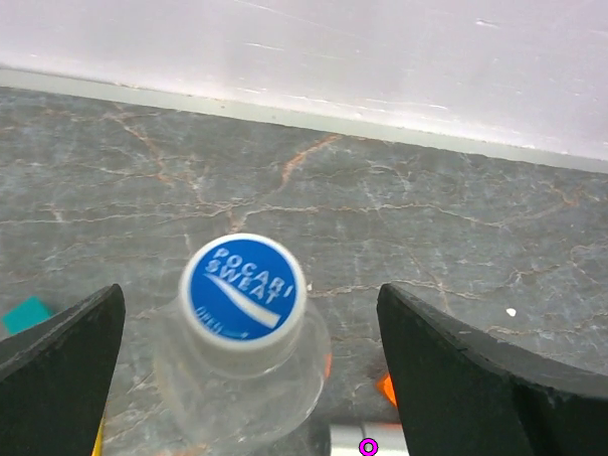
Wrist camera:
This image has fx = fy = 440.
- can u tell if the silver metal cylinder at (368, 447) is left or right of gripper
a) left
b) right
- b) right
